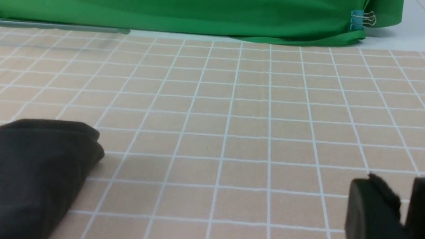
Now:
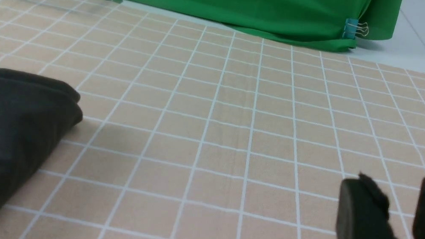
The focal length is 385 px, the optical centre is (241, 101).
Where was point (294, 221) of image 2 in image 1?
[322, 226]
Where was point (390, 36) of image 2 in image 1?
[399, 21]
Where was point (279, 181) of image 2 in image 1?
[303, 188]
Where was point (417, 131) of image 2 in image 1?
out of view
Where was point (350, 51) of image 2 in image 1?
[360, 42]
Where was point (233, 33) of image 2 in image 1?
[241, 44]
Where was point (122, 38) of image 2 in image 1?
[134, 68]
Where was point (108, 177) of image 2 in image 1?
[136, 208]
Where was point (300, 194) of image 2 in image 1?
[326, 197]
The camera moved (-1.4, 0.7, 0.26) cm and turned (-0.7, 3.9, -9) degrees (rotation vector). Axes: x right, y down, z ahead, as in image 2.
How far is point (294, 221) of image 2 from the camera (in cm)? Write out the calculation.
In image 1: (322, 226)
Lens distortion: small
Corrected for the turn = (322, 226) rotated by (0.7, -3.9, 9) degrees = (275, 229)
Disparity in x = 275 - 294 = -19 px
Pixels from centre = 275 - 241 = 34 px
Depth = (focal length * move right - pixels from centre * move ahead) / disparity = (385 * (-1.4) - 34 * 0.26) / (-19) = (-539 - 8.84) / (-19) = -547.84 / (-19) = 28.8 cm
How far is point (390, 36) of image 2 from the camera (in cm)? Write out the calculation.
In image 1: (399, 21)
Lens distortion: small
Corrected for the turn = (399, 21) rotated by (0.7, -3.9, 9) degrees = (380, 41)
Disparity in x = 380 - 390 = -10 px
Pixels from centre = 380 - 241 = 139 px
Depth = (focal length * move right - pixels from centre * move ahead) / disparity = (385 * (-1.4) - 139 * 0.26) / (-10) = (-539 - 36.14) / (-10) = -575.14 / (-10) = 57.5 cm
